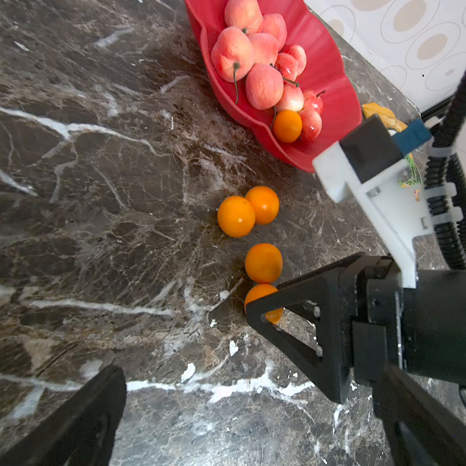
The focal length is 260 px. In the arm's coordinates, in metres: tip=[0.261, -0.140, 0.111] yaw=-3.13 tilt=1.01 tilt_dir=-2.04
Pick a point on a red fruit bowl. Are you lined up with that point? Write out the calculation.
Red fruit bowl: pixel (322, 76)
Going straight down, the gripper lands at: (156, 364)
Gap right in the picture ≈ 0.170 m
Gap up in the picture ≈ 0.331 m
Picture right, in the arm's axes = (cos(yaw), sin(yaw)) = (cos(-3.13), sin(-3.13)) = (-1.000, -0.012)
Picture up, in the arm's axes = (-sin(yaw), cos(yaw)) = (0.012, -1.000)
Move = gap right * picture right + gap up * picture up = 0.170 * (-1.000, -0.012) + 0.331 * (0.012, -1.000) = (-0.166, -0.333) m
Target = tip + move = (0.261, -0.140) + (-0.166, -0.333) = (0.095, -0.473) m
Distance to move = sqrt((-0.166)^2 + (-0.333)^2) = 0.372 m
Lined up (within 0.02 m)? 0.372 >= 0.02, so no
